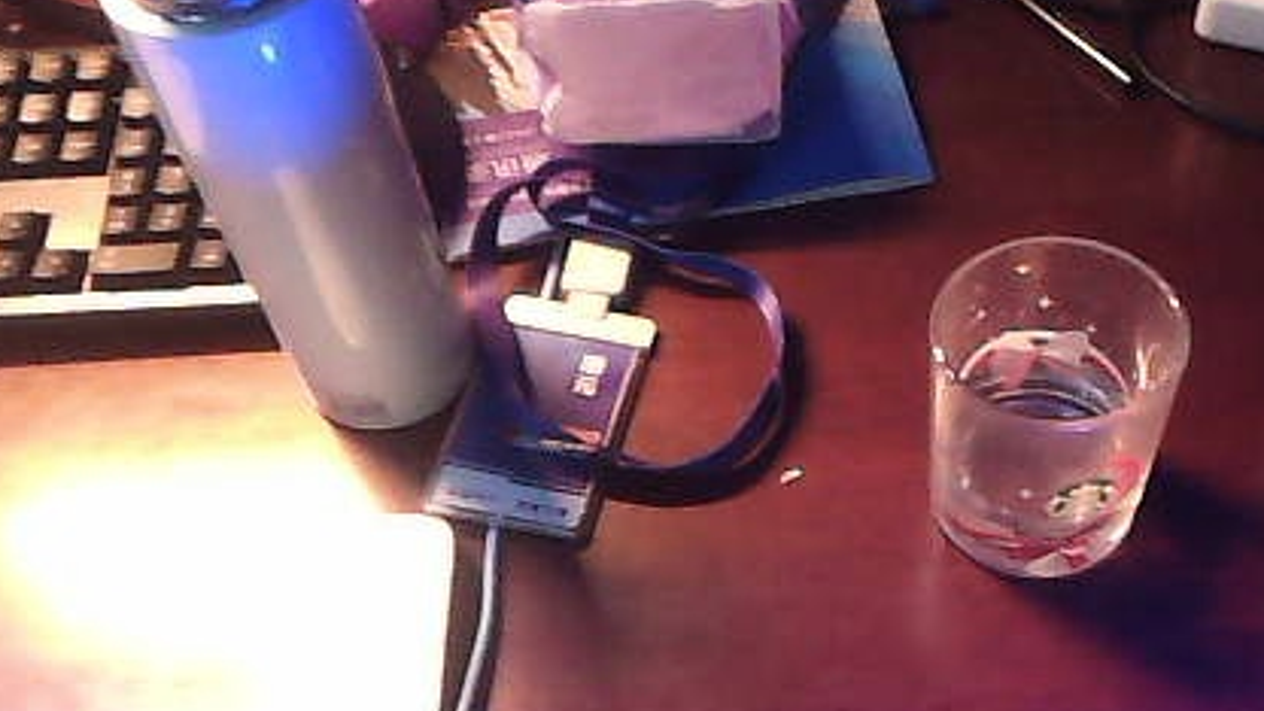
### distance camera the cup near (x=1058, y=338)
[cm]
45.8 cm.

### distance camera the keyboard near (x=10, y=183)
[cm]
55.8 cm.

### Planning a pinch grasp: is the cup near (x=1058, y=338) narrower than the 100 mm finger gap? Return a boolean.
True

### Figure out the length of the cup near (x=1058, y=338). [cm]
11.3 cm.

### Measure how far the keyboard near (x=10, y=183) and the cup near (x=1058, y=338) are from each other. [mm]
425 mm.

